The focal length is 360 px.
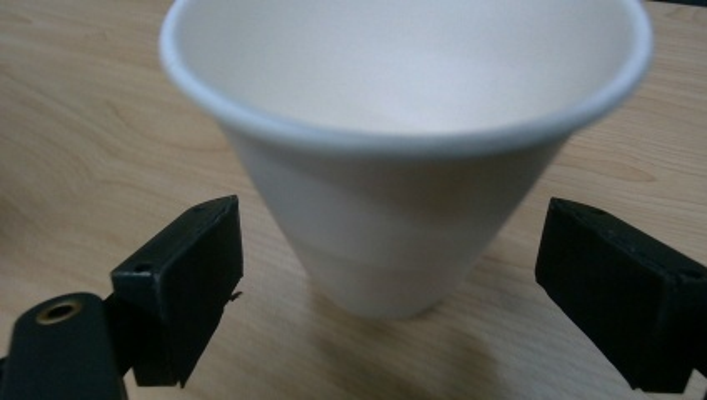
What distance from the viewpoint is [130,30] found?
27.7 cm

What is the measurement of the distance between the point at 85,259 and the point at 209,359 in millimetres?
73

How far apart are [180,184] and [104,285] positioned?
5.4cm

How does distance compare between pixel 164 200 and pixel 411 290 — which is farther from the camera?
pixel 164 200

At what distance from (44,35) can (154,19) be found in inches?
3.23

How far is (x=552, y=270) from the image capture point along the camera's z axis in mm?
88

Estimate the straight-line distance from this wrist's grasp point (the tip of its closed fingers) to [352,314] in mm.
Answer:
37

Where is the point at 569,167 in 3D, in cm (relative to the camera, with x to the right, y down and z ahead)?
(9.9, -1.5, 16.5)

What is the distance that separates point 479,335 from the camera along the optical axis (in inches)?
4.74

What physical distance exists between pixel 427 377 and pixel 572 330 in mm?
51

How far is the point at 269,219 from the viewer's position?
155 mm

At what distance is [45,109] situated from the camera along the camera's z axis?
21.5cm

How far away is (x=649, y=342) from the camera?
0.205ft

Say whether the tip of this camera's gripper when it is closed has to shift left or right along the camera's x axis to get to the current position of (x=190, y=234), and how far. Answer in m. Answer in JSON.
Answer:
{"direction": "left", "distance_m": 0.041}

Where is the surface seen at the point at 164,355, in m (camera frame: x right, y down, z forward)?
(-0.033, 0.028, 0.064)

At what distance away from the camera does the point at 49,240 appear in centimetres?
15.4

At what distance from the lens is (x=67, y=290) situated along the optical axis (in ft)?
0.452

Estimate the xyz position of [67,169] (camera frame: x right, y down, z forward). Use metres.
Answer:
(-0.144, -0.015, 0.182)

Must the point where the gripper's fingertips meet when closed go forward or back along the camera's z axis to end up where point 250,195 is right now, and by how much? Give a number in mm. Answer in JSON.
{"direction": "forward", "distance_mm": 51}

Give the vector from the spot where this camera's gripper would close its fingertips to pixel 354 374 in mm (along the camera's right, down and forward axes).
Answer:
(-8, 49, 2)

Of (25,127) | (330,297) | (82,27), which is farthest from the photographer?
(82,27)

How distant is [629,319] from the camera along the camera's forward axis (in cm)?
6.6

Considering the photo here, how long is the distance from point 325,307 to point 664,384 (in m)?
0.092

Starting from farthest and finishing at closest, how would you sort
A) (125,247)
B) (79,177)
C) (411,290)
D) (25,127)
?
1. (25,127)
2. (79,177)
3. (125,247)
4. (411,290)

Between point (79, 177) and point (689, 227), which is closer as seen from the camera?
point (689, 227)

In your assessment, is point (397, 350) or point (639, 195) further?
point (639, 195)

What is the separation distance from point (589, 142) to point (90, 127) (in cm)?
26.4
